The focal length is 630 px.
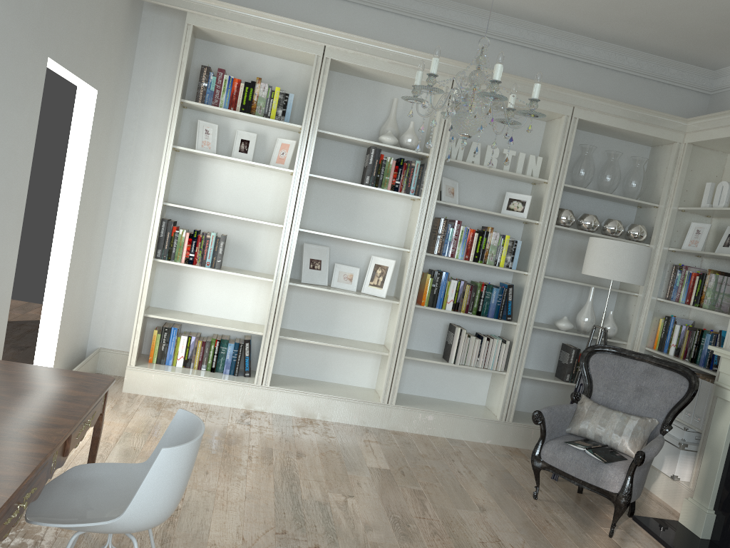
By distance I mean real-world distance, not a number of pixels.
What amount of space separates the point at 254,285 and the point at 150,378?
3.39ft

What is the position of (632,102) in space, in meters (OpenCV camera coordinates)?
(2.25, -1.44, 5.31)

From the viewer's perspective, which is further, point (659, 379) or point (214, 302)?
point (214, 302)

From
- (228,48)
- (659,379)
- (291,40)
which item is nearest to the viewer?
(659,379)

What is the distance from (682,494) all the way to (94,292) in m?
4.44

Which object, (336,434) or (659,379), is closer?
(659,379)

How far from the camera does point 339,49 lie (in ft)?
14.8

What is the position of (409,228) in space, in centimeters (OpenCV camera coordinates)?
(36, -36, 505)

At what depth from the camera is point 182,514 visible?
300cm

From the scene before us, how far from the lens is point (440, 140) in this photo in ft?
15.5

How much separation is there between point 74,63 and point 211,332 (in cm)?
227

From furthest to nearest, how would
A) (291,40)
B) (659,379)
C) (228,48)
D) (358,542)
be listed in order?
(228,48) → (291,40) → (659,379) → (358,542)

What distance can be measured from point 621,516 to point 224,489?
2265 millimetres

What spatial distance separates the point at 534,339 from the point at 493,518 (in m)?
2.08

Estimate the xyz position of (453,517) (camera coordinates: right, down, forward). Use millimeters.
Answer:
(498, 1367, 3549)

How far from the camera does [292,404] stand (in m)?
4.74

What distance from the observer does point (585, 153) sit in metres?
5.11

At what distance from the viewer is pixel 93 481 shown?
2.29 m

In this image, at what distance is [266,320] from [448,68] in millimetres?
2272

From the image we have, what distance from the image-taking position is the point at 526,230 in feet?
17.1

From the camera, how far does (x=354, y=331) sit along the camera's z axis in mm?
5150

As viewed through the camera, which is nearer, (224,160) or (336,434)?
(336,434)

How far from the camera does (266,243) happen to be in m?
4.97
